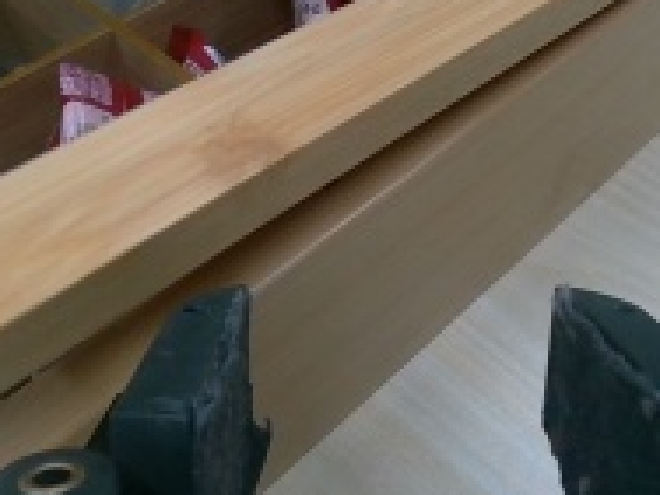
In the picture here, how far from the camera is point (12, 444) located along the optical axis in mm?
88

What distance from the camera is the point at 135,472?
2.71 inches

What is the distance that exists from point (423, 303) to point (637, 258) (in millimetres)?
79

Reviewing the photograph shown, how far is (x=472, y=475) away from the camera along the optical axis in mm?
184

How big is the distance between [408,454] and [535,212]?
0.07 metres

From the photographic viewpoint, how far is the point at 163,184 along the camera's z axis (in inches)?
4.38

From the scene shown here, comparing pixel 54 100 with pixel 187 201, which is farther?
pixel 54 100

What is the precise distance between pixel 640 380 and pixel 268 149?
65mm

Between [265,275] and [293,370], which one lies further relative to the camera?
[293,370]

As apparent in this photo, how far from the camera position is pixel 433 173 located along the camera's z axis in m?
0.15

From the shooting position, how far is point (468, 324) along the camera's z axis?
212 millimetres

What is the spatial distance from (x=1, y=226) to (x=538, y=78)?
0.11 metres

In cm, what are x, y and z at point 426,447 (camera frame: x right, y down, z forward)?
(2.4, 5.0, 18.8)

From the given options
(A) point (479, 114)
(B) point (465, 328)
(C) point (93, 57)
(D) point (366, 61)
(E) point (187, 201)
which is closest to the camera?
(E) point (187, 201)

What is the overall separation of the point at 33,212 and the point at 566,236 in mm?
169

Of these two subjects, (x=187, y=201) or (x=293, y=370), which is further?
(x=293, y=370)

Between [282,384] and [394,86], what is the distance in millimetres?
64

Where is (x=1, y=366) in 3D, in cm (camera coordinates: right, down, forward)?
(-4.2, 1.5, 9.6)

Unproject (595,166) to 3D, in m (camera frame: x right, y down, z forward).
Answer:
(0.079, -0.024, 0.229)

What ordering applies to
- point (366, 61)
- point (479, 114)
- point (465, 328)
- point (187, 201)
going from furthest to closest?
1. point (465, 328)
2. point (479, 114)
3. point (366, 61)
4. point (187, 201)

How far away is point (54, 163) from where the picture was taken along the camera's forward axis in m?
0.11

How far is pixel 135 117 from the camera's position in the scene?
0.360ft

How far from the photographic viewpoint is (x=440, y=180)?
157mm
